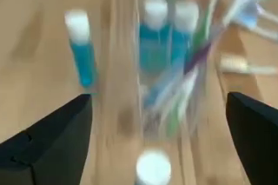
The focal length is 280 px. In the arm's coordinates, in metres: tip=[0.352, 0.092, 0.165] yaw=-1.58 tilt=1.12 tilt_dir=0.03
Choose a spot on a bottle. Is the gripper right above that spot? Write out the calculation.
Bottle: pixel (152, 176)
Where the gripper would land: (164, 180)
Offset right in the image ≈ -0.007 m
Offset up in the image ≈ 0.002 m
Image right, in the arm's axes = (cos(yaw), sin(yaw)) = (cos(-1.58), sin(-1.58)) = (-0.009, -1.000)
Image up, in the arm's axes = (-sin(yaw), cos(yaw)) = (1.000, -0.009)
Move = offset right · image right + offset up · image up = -0.007 · (-0.009, -1.000) + 0.002 · (1.000, -0.009) = (0.002, 0.007) m
New position = tip + move = (0.352, 0.092) + (0.002, 0.007) = (0.354, 0.099) m
Distance to move = √(0.002² + 0.007²) = 0.007 m
Lined up (within 0.02 m)? 0.007 < 0.02, so yes
